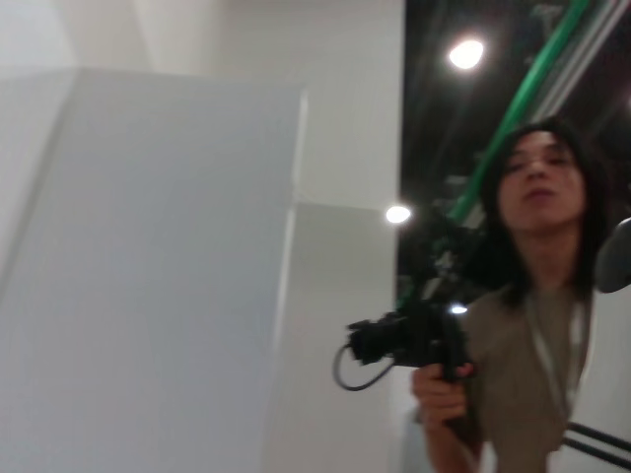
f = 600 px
What's the depth to the spot at pixel [432, 144]?
Answer: around 14.4 ft
What's the depth to the spot at pixel [270, 52]?
Answer: around 7.8 ft
What's the depth to the spot at pixel [530, 152]?
Answer: around 3.3 ft
What's the depth to the spot at pixel [391, 78]?
Answer: around 7.6 ft
What's the depth to the spot at pixel [348, 101]?
Answer: around 7.5 ft
What's the depth to the spot at pixel [83, 428]?
Answer: around 2.5 ft
Depth estimate for the spot at pixel [373, 25], please.
Answer: around 8.0 ft
